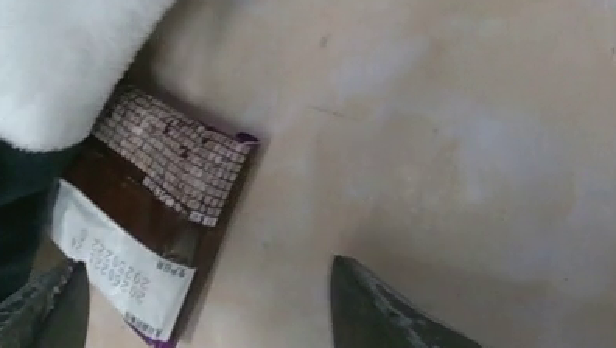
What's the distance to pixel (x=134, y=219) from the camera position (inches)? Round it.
7
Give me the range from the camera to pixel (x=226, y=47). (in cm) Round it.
17
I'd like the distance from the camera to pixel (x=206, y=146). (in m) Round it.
0.16
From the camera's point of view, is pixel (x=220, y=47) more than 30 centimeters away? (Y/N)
N
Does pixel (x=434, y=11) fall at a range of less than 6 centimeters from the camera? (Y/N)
N
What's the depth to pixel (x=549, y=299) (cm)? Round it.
13
